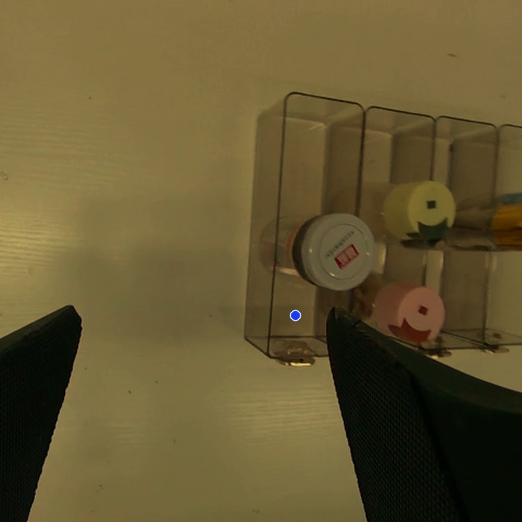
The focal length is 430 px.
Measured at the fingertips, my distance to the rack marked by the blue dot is 30.3cm.
